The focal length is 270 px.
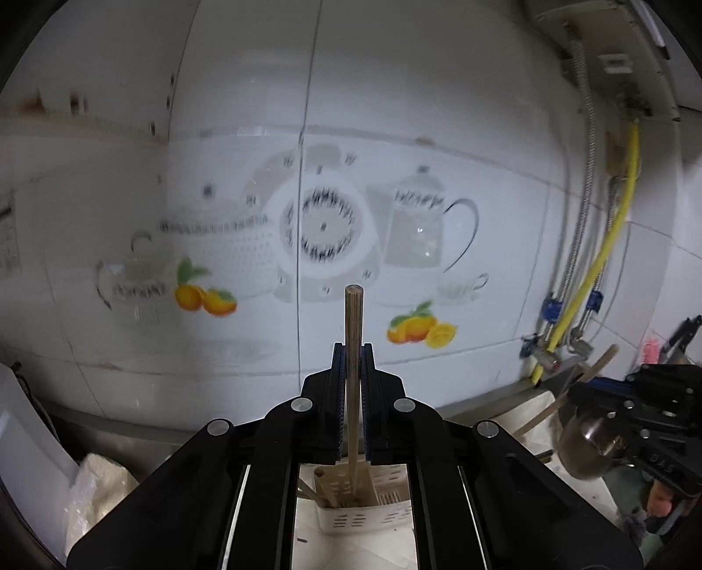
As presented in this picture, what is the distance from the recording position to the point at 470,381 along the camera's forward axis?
0.385m

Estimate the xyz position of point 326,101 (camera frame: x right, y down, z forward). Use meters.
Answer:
(-0.023, -0.158, 0.196)

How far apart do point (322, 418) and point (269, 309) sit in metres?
0.196

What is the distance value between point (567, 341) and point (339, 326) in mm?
458

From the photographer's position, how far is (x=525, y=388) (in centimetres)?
41.8

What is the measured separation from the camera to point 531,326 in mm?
382

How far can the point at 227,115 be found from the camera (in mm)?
179

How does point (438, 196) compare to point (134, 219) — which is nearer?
point (134, 219)

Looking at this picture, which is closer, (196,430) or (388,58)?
(388,58)

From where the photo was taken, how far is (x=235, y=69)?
0.163 meters

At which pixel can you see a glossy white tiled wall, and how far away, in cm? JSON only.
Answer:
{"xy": [395, 109], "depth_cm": 21.3}

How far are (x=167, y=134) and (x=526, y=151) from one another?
0.394 meters

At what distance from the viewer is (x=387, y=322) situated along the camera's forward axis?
0.296 meters

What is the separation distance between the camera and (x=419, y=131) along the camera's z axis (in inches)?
8.91

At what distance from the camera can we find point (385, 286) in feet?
0.911

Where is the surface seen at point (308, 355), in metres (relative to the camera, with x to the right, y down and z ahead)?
(-0.049, 0.079, 0.286)

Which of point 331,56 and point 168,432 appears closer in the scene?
point 331,56

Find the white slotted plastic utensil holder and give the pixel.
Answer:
(368, 517)

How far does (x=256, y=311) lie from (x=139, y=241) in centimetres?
13.9
